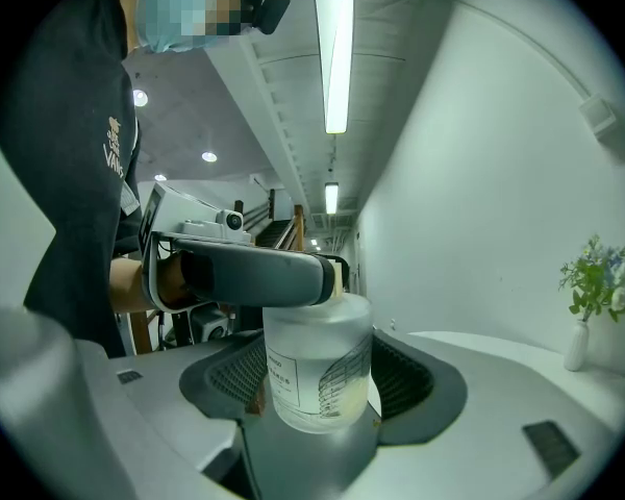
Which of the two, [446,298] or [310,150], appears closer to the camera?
[446,298]

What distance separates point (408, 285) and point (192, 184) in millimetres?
3618

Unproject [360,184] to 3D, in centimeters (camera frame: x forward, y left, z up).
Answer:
(292.4, -96.3, 129.9)

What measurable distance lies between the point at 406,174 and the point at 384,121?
802 mm

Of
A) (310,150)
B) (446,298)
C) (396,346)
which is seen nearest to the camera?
(396,346)

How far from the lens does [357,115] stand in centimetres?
140.1

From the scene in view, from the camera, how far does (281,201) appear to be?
416.9cm

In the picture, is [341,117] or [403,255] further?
[403,255]

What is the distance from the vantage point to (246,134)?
191.6cm

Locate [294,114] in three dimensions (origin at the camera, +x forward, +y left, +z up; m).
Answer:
(1.401, 0.198, 1.489)

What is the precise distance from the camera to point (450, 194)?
2.423 ft

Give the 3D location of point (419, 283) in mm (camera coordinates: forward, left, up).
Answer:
(1165, -905, -285)

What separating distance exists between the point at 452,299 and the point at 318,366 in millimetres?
1093

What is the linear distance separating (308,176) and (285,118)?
1.24m

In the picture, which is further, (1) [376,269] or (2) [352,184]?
(2) [352,184]

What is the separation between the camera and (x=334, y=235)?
434.1 centimetres

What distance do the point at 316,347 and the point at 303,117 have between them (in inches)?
81.30

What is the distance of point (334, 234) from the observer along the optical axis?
4343 millimetres

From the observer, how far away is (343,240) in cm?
430.5

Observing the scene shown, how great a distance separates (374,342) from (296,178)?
8.293ft

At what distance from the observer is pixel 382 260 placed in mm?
2096

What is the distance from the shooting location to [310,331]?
0.241 ft

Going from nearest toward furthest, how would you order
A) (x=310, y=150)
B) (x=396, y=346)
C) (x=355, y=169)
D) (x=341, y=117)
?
(x=396, y=346) → (x=341, y=117) → (x=310, y=150) → (x=355, y=169)
